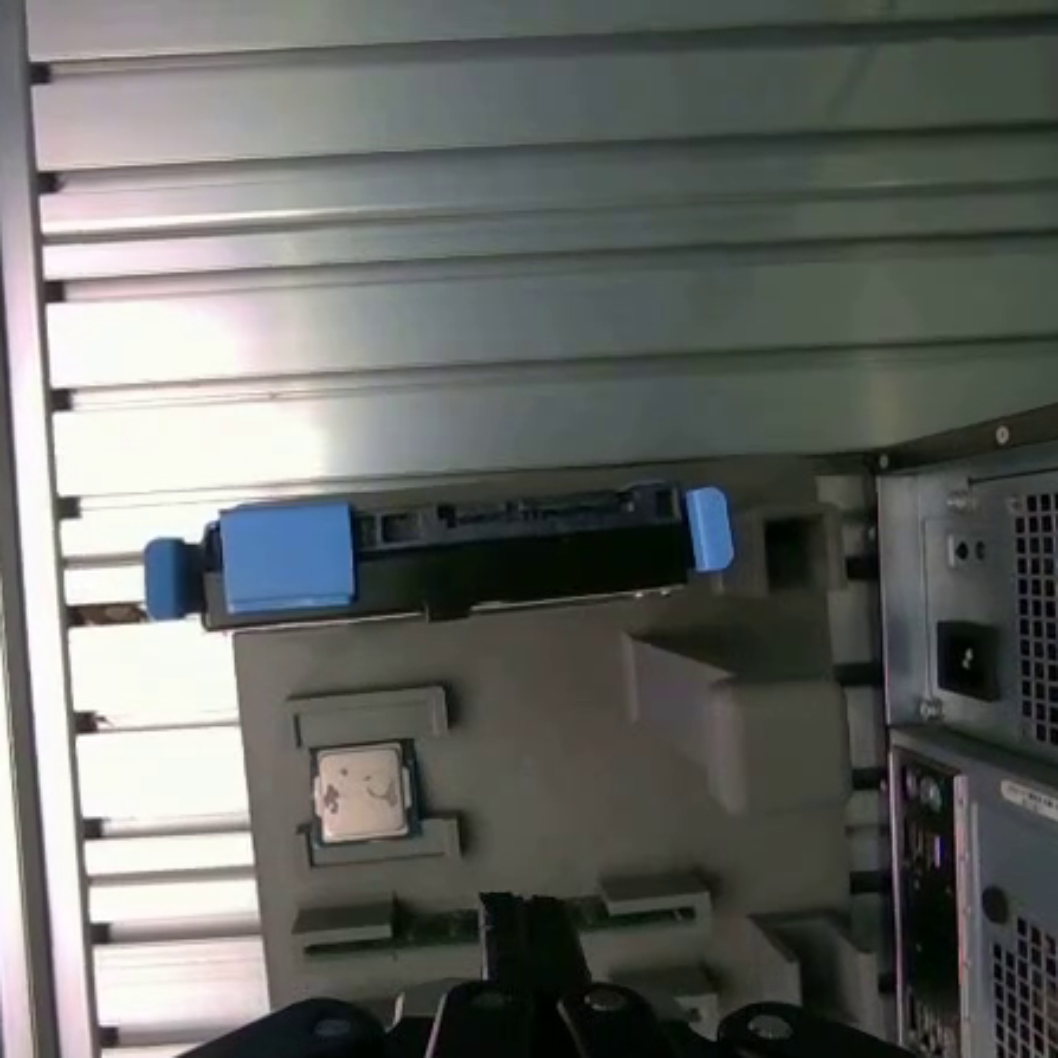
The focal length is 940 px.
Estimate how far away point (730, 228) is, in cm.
34.7
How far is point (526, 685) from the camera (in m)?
0.342
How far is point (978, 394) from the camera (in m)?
0.350
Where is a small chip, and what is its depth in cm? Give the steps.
Pixel: (363, 798)
Endpoints: (313, 797), (410, 790)
Span in the image = sqrt((410 - 313)^2 + (797 - 790)^2) = 97 px
Actual span: about 3.4 cm
Depth = focal length * actual span / span in the image = 940 * 3.4 / 97 = 32.9 cm
